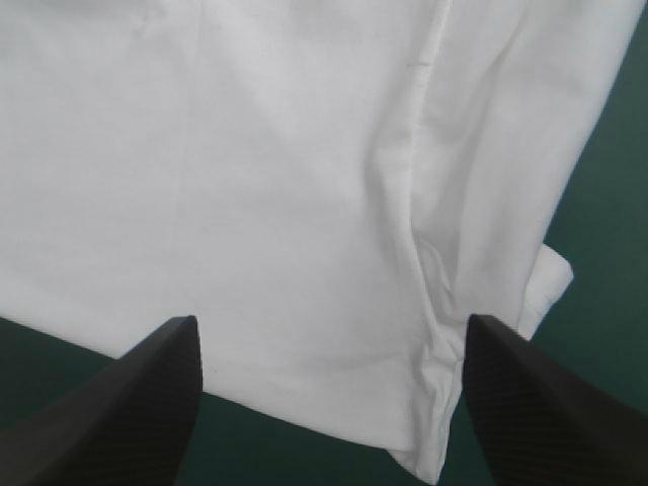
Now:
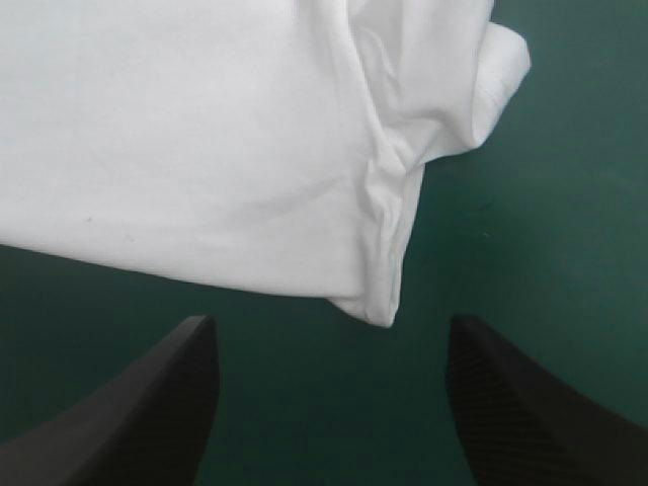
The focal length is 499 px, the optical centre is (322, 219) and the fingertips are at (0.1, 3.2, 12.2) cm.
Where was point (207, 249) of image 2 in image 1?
[279, 390]
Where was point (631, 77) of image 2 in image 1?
out of view
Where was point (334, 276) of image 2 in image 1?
[388, 432]
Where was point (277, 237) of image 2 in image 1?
[340, 390]
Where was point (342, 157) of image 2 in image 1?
[400, 337]
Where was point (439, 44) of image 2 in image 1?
[491, 273]
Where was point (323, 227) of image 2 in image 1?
[381, 388]
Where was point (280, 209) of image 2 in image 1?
[345, 366]
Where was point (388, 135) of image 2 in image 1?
[442, 329]
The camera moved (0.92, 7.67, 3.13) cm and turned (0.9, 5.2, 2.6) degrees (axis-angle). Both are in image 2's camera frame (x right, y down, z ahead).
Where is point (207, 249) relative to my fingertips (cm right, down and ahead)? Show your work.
Match in image 1: (279, 390)
Lens distortion: small
Corrected for the turn = (279, 390) rotated by (-0.9, -5.2, -2.6) degrees = (241, 404)
Disparity in y = 404 - 249 = 155 px
Pixels from centre = 404 - 219 = 185 px
Depth = (focal length · move down - pixels from centre · move ahead) / disparity = (499 · 7.67 - 185 · 3.13) / 155 = (3827.33 - 579.05) / 155 = 3248.28 / 155 = 21.0 cm
Right of the camera = (x - centre x) · depth / focal length = (207 - 322) · 21.0 / 499 = -4.8 cm
Down from the camera = (y - centre y) · depth / focal length = (249 - 219) · 21.0 / 499 = 1.3 cm
From the fingertips = (right, down, depth) - fingertips = (-4.8, 1.3, 21.0) - (0.1, 3.2, 12.2) = (-4.9, -1.9, 8.8) cm
Would closing now pinch that exact spot? no
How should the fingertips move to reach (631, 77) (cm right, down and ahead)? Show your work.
Match in image 1: out of view, so can't triangulate
Depth ≈ 17.5 cm
Right of the camera ≈ 10.7 cm
Down from the camera ≈ -4.9 cm
From the fingertips = (right, down, depth) - fingertips = (10.7, -4.9, 17.5) - (0.1, 3.2, 12.2) = (10.6, -8.1, 5.3) cm
Would closing now pinch that exact spot? no
